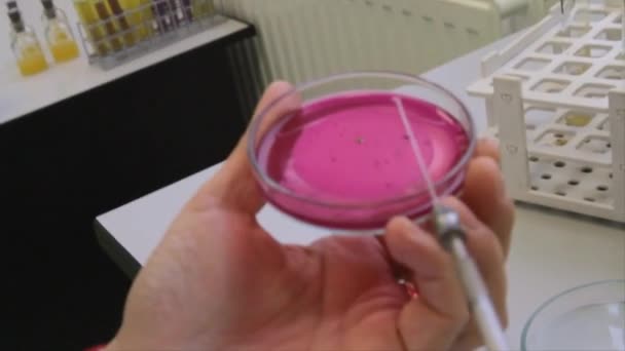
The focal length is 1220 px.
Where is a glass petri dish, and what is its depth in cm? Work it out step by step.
Location: (359, 148)
Endpoints: (252, 162), (474, 135)
Size in pixels = √((474 − 252)² + (162 − 135)²) = 224 px
True size ≈ 10.6 cm
Distance = focal length × true size / size in pixels = 1220 × 10.6 / 224 = 57.7 cm
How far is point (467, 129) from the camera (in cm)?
56.0
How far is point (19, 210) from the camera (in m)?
1.460
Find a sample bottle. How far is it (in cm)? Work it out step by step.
Location: (25, 44)
Endpoints: (10, 4), (35, 73)
Size in pixels = √((35 − 10)² + (73 − 4)²) = 73 px
True size ≈ 9.0 cm
Distance = focal length × true size / size in pixels = 1220 × 9.0 / 73 = 150.4 cm
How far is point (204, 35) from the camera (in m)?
1.551
